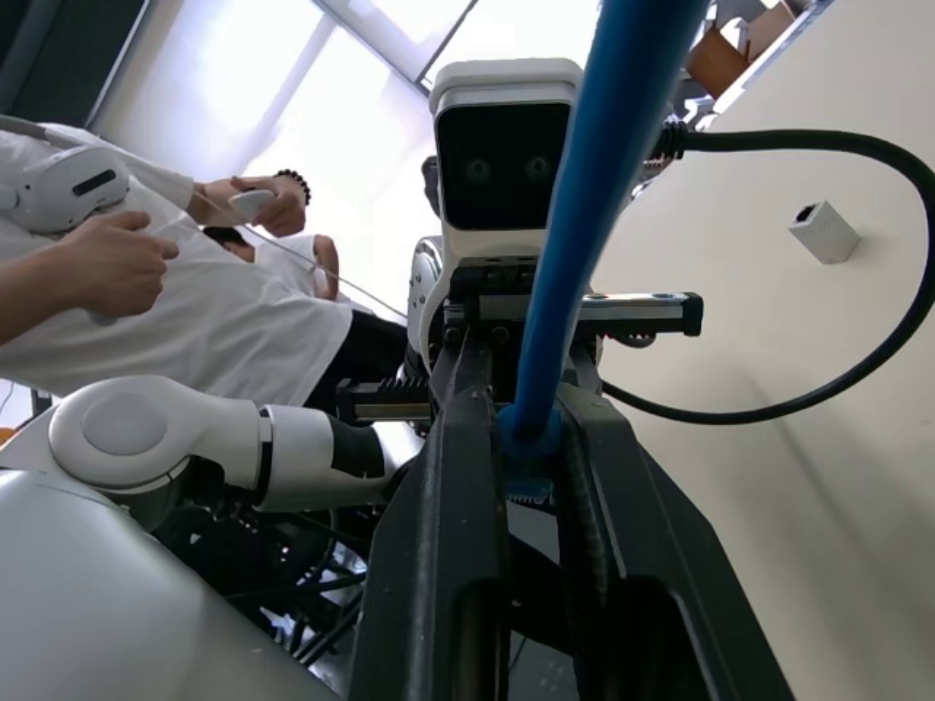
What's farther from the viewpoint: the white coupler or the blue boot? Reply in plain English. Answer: Probably the white coupler.
